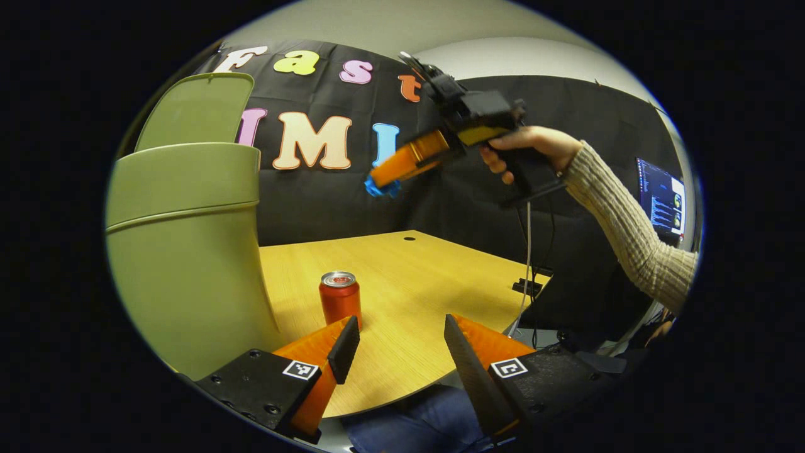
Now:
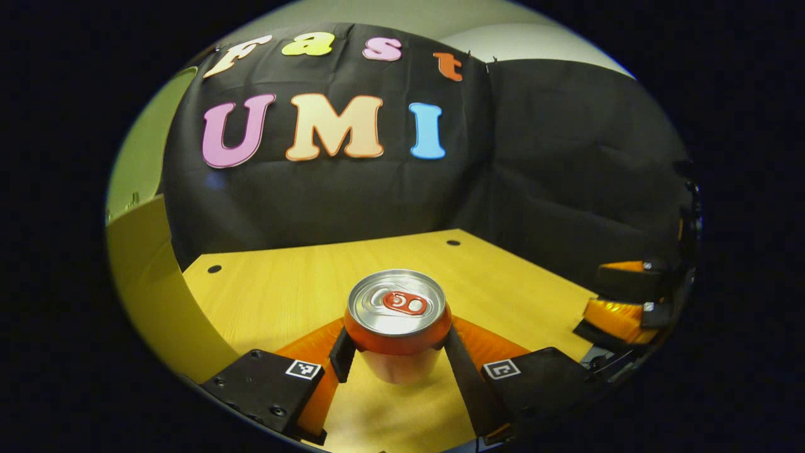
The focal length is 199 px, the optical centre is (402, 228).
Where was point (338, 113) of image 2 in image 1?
[316, 131]
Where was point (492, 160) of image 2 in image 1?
[441, 171]
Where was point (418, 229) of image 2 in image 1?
[380, 230]
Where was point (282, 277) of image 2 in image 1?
[274, 265]
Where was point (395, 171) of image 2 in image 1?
[359, 181]
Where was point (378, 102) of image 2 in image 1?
[348, 122]
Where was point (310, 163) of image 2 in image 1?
[292, 173]
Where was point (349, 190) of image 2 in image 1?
[323, 196]
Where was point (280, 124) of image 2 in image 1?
[268, 138]
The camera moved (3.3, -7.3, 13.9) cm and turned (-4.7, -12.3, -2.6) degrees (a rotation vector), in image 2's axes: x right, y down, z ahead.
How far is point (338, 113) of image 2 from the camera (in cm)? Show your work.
Same point in image 1: (316, 131)
Lens distortion: too large to triangulate
Depth by eye ≈ 54.3 cm
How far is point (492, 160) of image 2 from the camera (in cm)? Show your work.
Same point in image 1: (441, 171)
Lens distortion: too large to triangulate
Depth by eye ≈ 85.1 cm
